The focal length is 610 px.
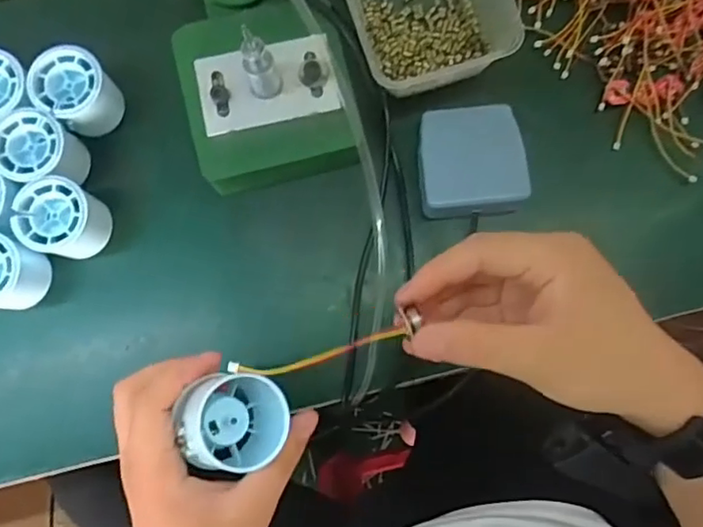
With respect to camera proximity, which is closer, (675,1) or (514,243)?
(514,243)

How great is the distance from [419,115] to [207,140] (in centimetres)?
16.6

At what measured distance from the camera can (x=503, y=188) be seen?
1.503ft

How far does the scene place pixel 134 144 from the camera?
1.621ft

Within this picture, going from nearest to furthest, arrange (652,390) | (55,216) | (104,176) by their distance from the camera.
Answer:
(652,390)
(55,216)
(104,176)

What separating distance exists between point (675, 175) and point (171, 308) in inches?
16.44

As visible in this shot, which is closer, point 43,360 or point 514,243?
point 514,243

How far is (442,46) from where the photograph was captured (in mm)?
497

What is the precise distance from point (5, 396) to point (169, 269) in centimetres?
15.9

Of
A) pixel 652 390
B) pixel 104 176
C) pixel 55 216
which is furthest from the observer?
pixel 104 176

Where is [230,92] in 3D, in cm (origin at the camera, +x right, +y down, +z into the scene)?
(-8.9, -12.5, 44.6)

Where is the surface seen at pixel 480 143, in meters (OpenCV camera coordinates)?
(0.099, -0.093, 0.469)

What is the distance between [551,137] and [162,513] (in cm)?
39.2

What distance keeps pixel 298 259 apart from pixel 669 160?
30.2 centimetres

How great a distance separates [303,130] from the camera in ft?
1.46

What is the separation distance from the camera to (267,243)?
19.51 inches

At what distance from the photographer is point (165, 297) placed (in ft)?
1.61

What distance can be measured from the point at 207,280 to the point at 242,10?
0.706ft

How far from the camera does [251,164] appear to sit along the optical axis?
0.45m

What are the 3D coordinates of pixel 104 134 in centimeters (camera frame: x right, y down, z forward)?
(-20.1, -10.5, 49.4)

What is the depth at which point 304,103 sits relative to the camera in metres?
0.44

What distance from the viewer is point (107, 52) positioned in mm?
520
